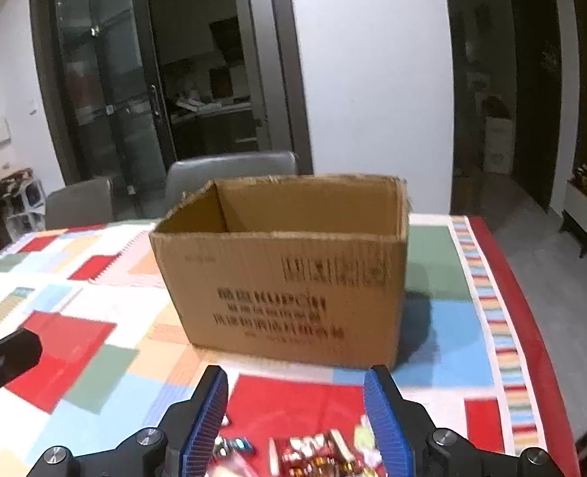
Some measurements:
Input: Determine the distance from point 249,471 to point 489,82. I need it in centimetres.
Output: I get 387.3 centimeters.
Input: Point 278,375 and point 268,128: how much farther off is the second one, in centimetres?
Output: Depth difference is 131.4 centimeters.
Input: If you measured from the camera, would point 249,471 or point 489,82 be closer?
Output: It looks like point 249,471 is nearer.
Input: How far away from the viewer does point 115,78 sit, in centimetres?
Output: The depth is 149.9 centimeters.
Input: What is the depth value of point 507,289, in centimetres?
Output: It's 38.2 centimeters away.
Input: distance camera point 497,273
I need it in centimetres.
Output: It's about 41.8 centimeters away.
